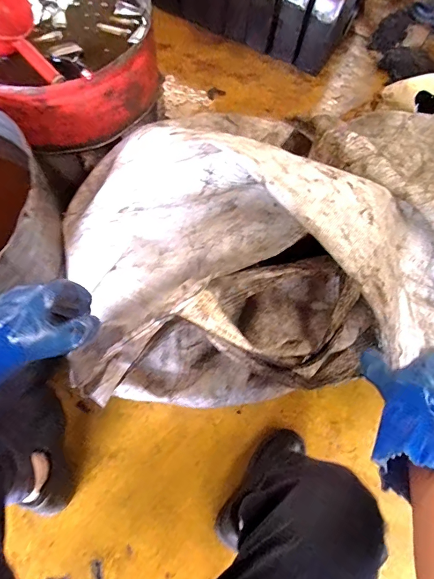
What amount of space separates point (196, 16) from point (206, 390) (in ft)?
4.048

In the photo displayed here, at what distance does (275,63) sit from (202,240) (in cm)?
89.1

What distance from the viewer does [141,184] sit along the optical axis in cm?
67.7

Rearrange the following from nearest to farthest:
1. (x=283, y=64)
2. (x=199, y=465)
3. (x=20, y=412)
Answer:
(x=20, y=412), (x=199, y=465), (x=283, y=64)

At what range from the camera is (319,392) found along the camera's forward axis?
871 mm

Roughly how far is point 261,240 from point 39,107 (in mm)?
521

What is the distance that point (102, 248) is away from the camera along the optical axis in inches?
28.78

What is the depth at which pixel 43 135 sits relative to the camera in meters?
0.817

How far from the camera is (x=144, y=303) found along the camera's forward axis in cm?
72.5

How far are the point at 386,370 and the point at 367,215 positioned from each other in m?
0.272

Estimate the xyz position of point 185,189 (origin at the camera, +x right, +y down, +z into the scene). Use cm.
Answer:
(-5.8, -18.0, 66.4)

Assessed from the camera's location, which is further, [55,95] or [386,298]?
[55,95]

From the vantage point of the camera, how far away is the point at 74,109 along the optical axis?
2.475 ft

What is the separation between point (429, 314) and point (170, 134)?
63.5 cm

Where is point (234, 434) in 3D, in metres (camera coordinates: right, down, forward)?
(0.038, 0.321, 0.825)

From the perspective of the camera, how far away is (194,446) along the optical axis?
808 millimetres

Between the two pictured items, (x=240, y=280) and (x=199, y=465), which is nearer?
(x=240, y=280)

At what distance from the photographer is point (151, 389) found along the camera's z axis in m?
0.689

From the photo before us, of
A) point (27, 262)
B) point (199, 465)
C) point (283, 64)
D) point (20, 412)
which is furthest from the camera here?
point (283, 64)

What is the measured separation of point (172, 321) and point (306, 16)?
1.047m

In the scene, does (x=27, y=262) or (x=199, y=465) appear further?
(x=199, y=465)

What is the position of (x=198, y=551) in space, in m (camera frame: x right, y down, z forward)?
(-0.037, 0.514, 0.725)

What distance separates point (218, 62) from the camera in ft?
4.020
